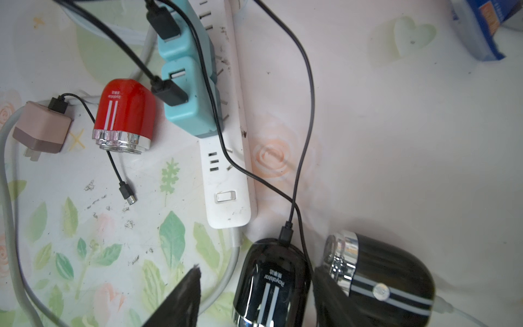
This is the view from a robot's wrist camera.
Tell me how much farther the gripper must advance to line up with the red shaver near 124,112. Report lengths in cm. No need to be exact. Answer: 12 centimeters
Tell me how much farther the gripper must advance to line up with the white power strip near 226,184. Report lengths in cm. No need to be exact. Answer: 7 centimeters
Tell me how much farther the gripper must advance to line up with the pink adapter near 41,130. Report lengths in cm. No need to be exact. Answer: 15 centimeters
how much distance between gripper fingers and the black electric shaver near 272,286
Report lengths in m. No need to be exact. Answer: 0.05 meters
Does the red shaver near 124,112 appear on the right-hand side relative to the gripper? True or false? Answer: false
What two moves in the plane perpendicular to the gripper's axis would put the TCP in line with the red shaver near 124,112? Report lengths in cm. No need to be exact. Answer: 13 centimeters to the left; 6 centimeters up
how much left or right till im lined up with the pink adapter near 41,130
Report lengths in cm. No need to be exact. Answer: 26 centimeters to the left
